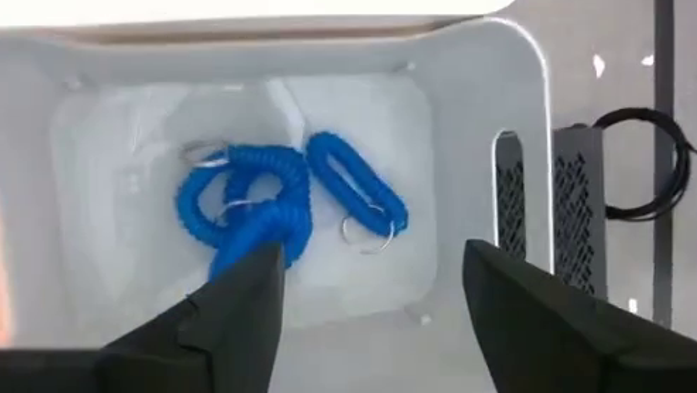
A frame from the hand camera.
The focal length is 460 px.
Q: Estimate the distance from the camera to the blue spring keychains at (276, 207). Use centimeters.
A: 19.0
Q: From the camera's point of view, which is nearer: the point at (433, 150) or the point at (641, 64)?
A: point at (433, 150)
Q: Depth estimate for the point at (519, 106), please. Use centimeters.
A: 16.7
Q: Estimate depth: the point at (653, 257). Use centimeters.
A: 138.3
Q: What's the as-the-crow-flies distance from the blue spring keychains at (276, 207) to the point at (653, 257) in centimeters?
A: 152.0
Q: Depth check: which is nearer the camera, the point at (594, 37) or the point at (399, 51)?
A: point at (399, 51)
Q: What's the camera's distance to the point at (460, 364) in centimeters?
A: 18.9
